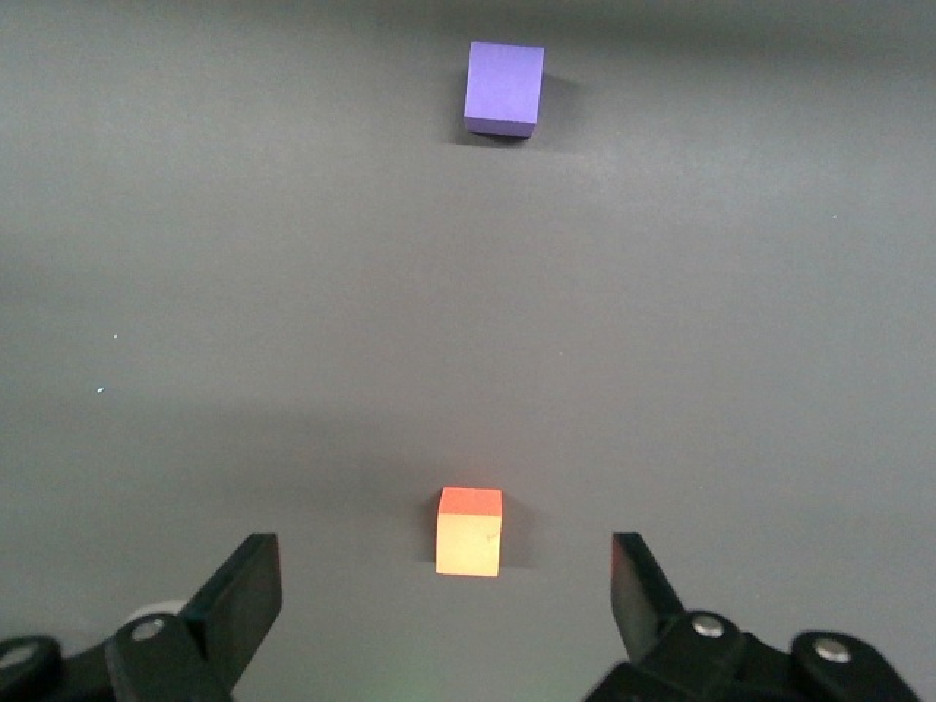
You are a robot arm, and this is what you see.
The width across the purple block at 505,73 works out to 2.4 inches.
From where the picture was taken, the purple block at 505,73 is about 18.3 inches away.
